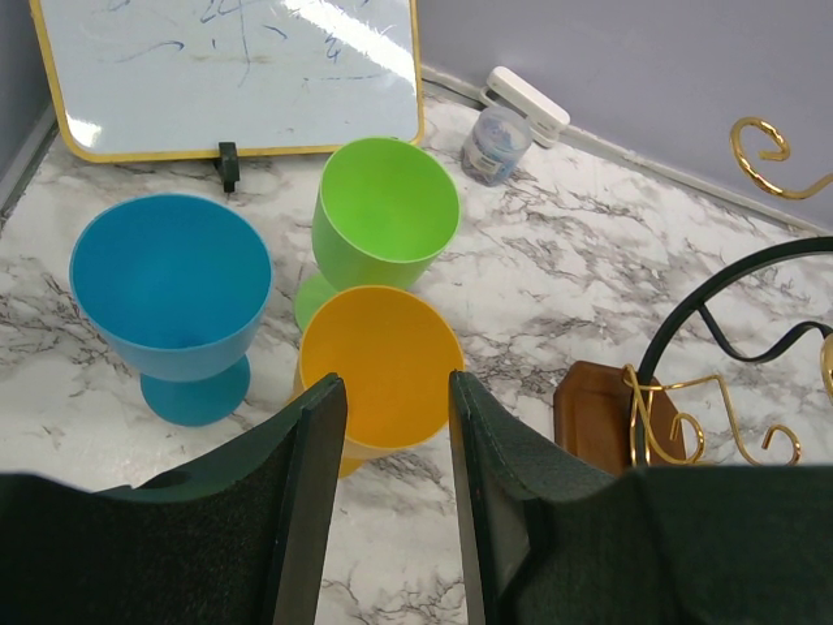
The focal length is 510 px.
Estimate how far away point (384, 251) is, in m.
0.356
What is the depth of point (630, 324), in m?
0.531
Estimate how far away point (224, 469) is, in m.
0.078
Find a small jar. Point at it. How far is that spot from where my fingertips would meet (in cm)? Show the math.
Where the fingertips would meet: pixel (396, 382), depth ~ 14.9 cm
Small jar: pixel (499, 139), depth ~ 49.8 cm
Forward = object depth - fingertip depth = 49.8 - 14.9 = 34.9 cm
Right of the fingertips ~ 8.3 cm
Down from the fingertips ~ -19.4 cm
Straight-line distance = sqrt(forward**2 + right**2 + down**2) = sqrt(34.9**2 + 8.3**2 + (-19.4)**2) = 40.8 cm
